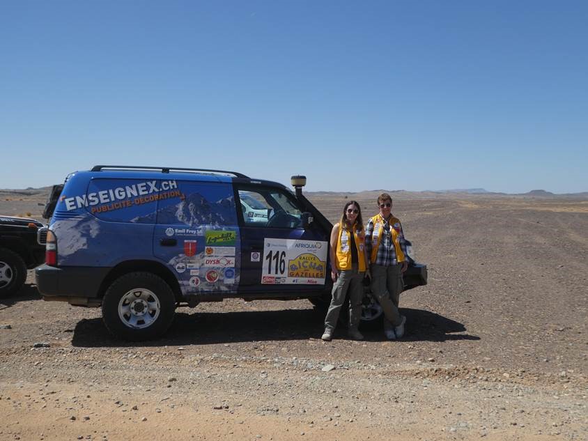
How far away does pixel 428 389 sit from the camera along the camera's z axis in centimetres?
482

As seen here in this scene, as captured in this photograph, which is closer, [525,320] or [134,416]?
[134,416]

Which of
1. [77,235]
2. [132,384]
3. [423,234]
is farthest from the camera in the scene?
[423,234]

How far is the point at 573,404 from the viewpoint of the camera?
4.49m

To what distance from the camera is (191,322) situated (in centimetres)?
745

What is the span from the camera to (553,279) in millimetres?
11039

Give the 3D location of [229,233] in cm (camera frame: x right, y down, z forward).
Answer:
(-79, 15, 651)

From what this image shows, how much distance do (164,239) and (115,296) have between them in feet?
2.79

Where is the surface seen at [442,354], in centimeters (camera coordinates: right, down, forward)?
(168, 152, 600)

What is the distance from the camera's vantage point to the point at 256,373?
5238mm

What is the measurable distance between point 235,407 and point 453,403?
1.81m

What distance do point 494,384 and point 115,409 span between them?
338 cm

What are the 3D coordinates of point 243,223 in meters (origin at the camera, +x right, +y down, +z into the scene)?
(-0.63, 0.04, 6.62)

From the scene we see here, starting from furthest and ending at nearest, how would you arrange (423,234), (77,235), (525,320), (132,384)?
(423,234), (525,320), (77,235), (132,384)

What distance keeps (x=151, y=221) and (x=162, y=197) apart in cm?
33

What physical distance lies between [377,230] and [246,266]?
1693mm

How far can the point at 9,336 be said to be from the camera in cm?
643

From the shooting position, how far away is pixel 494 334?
692 centimetres

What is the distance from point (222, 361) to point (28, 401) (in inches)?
74.5

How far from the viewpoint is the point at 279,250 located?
6664 mm

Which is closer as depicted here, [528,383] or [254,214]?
[528,383]

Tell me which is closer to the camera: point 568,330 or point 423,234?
point 568,330

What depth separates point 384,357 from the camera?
5887 millimetres
